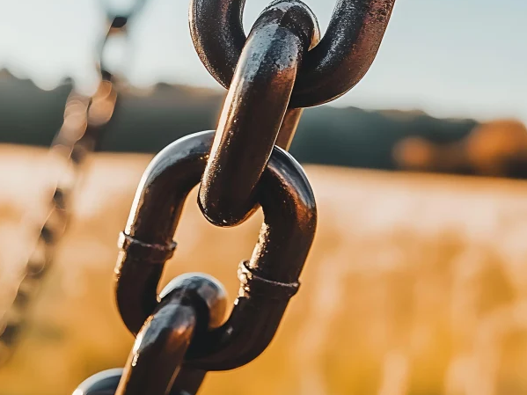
Input: Estimate the distance from the camera to the surface at (132, 376).
Output: 25.8 cm
Input: Can you tell if the dark metal link @ (255, 110) is more than 10 cm away from the camera?
Output: yes
Input: How far from the camera would you say the surface at (139, 358) is?
Output: 25.5 cm
Input: Quick one: depth of the surface at (259, 318)?
Output: 25.4 cm
Input: If you measured straight from the dark metal link @ (255, 110) to the surface at (259, 318) with a ruler, what would you get?
Output: 5.5 cm
Input: Distance of the surface at (132, 376) relative to the surface at (134, 303)?
Output: 1.8 cm
Input: Checking: how far is the surface at (134, 303) from my camera right now?
Output: 26.6 cm
